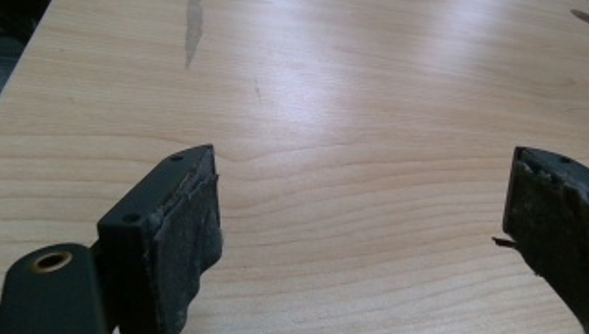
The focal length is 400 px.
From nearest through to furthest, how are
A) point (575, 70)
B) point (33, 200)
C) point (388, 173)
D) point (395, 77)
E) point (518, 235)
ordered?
1. point (518, 235)
2. point (33, 200)
3. point (388, 173)
4. point (395, 77)
5. point (575, 70)

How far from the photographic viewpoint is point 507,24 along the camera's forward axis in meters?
0.375

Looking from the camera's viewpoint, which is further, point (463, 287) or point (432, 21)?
point (432, 21)

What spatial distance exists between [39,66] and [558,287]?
0.683 feet

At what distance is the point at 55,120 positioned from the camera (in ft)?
0.535

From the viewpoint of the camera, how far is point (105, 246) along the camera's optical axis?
66 millimetres

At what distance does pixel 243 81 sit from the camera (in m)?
0.208

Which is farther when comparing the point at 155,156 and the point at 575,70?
the point at 575,70

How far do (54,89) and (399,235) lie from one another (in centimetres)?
15.7

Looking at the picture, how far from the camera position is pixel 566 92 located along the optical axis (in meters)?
0.294

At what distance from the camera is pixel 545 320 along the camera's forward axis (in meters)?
0.143

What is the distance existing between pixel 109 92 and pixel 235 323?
11.8cm

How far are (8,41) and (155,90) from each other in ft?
3.975

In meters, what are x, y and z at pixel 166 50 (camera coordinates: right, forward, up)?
(-0.067, 0.213, 0.061)

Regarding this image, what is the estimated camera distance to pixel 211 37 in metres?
0.232

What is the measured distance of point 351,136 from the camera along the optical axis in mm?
196

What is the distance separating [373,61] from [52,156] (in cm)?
18.7

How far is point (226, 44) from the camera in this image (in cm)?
23.0

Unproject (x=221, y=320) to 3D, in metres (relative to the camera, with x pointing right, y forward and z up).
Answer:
(-0.022, 0.121, -0.046)

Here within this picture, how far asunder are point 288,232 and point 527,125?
0.185 metres

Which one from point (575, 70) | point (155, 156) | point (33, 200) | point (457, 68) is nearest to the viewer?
point (33, 200)

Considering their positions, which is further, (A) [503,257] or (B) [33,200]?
(A) [503,257]

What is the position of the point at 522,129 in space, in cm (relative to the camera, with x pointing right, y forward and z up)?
(14.2, 23.8, 2.4)
